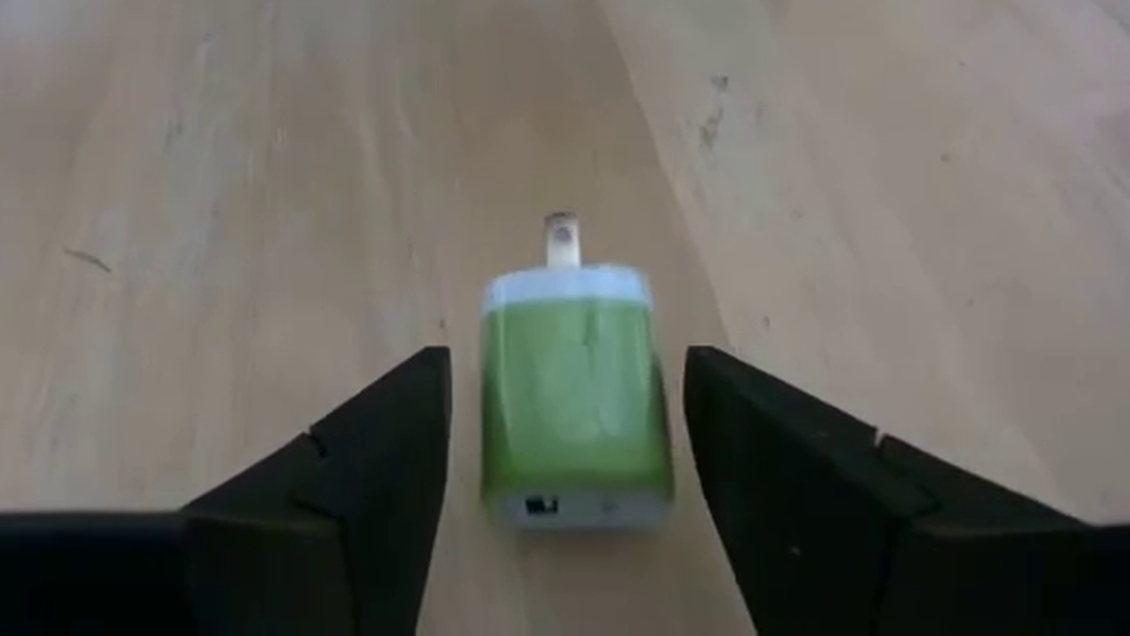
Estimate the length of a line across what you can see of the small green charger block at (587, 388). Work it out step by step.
Physical span ≈ 2.6 cm
Edges: (485, 390), (662, 387)
Span in pixels = √((662 − 485)² + (390 − 387)²) = 177 px
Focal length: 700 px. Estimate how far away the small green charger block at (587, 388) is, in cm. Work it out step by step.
Depth = focal length × physical span / span in pixels = 700 × 2.6 / 177 = 10.3 cm
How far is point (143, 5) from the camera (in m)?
0.212
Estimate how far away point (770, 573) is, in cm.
7.9
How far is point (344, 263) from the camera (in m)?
0.154
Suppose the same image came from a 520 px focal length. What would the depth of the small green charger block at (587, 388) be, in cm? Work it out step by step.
Depth = focal length × physical span / span in pixels = 520 × 2.6 / 177 = 7.6 cm
